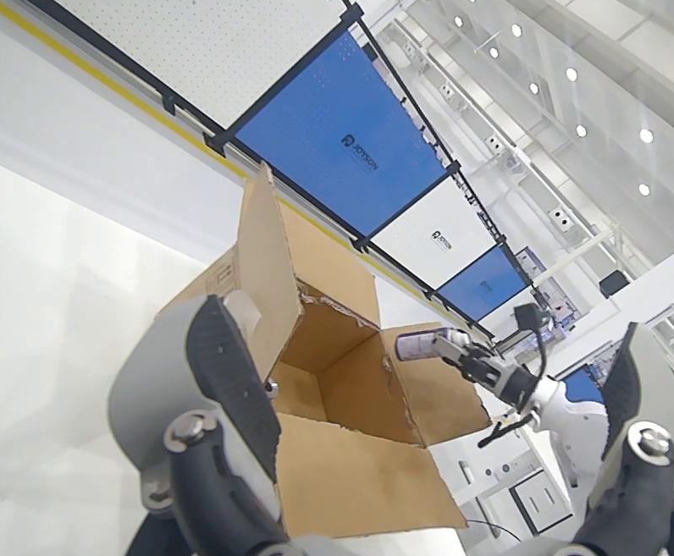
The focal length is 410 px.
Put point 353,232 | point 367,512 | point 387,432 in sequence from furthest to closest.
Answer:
1. point 353,232
2. point 387,432
3. point 367,512

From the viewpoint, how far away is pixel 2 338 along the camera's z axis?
0.434 meters

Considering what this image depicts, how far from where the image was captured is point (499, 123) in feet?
28.988

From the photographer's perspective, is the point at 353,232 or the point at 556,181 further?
the point at 556,181

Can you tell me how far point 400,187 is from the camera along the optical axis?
338.3 centimetres

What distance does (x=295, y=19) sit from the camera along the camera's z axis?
231.4 cm

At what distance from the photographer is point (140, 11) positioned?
2.115 m

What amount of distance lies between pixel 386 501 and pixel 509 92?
10493 millimetres

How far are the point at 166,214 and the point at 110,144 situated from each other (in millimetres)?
363

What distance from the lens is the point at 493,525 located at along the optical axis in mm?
2222

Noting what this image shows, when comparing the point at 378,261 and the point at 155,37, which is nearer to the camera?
the point at 155,37

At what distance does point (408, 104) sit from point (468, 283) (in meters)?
2.630

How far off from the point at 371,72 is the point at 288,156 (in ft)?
2.503

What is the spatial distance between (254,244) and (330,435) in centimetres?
21.8

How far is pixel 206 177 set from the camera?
2.379 m

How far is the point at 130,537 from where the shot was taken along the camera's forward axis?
15.14 inches

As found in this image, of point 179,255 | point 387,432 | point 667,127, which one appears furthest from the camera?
point 667,127

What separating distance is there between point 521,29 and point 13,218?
10.789 metres

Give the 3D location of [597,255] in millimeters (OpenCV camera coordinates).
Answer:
(5475, -518, 7732)

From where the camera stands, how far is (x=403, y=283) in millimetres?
4230

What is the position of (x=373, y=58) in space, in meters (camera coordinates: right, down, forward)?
(0.223, -1.354, 2.568)

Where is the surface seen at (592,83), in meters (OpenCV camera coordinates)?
(5.381, -4.264, 7.923)
